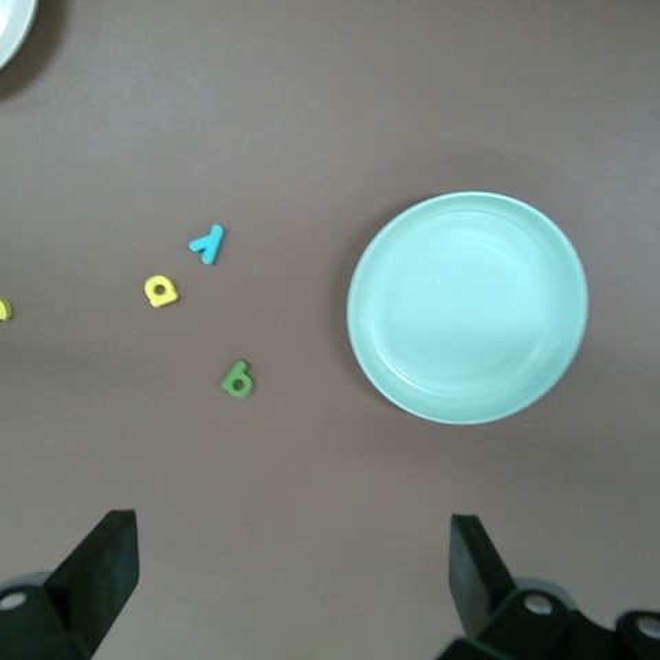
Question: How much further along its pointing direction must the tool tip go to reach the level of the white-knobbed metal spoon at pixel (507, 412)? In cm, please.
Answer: White-knobbed metal spoon not found

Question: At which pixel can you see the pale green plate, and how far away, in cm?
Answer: (468, 307), 46.4 cm

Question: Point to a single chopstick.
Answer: Single chopstick not visible

